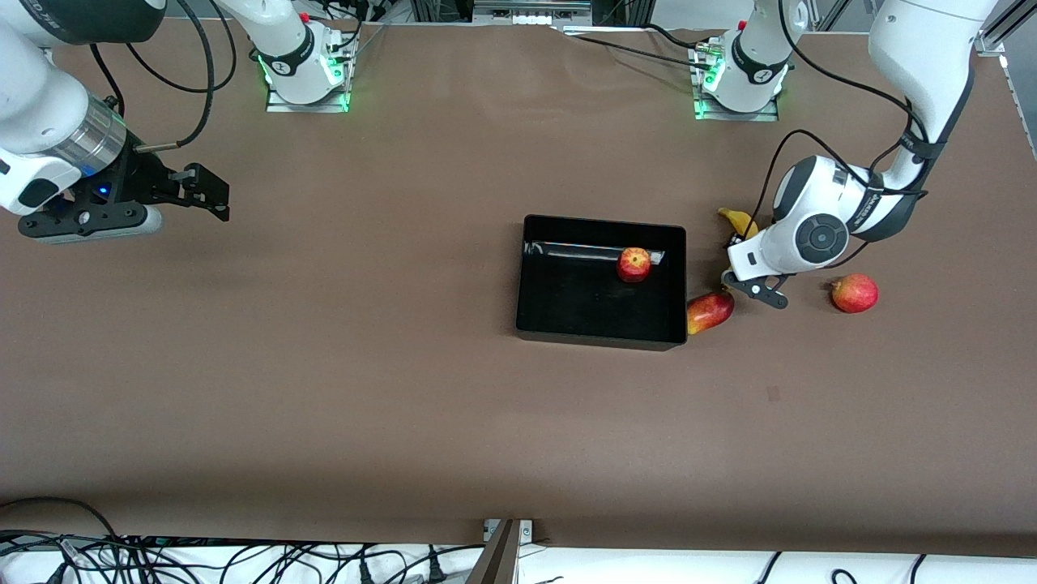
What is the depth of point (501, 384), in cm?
105.1
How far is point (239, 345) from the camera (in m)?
1.073
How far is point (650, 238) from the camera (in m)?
1.106
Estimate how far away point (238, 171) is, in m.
1.208
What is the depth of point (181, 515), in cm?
97.3
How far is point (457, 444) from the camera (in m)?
1.014
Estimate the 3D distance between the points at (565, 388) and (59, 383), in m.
1.006
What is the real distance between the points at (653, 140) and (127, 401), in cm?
123.8
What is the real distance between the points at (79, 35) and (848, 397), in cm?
126.4
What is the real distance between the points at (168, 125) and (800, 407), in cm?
152.6
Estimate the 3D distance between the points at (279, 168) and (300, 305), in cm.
34.1
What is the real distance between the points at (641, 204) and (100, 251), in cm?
118.4
